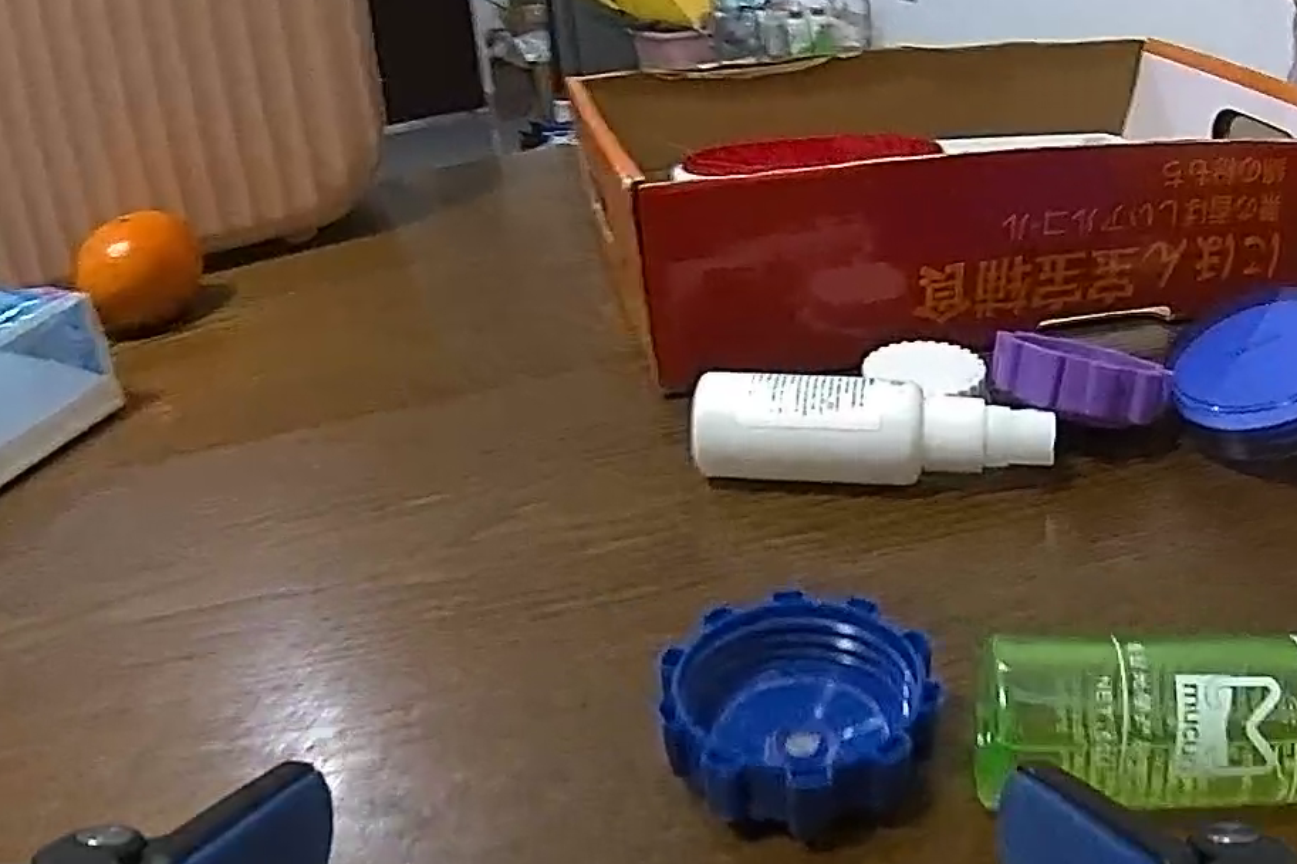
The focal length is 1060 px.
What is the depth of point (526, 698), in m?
0.231
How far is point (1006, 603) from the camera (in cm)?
24.0
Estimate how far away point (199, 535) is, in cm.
30.3
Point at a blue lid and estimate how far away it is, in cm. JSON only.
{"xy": [1277, 358], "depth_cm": 27.4}
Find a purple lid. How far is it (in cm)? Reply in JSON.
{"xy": [1095, 385], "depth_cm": 27.3}
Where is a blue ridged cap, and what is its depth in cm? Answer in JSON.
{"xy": [796, 705], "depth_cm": 20.4}
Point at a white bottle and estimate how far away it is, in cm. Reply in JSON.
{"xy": [818, 429], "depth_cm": 27.4}
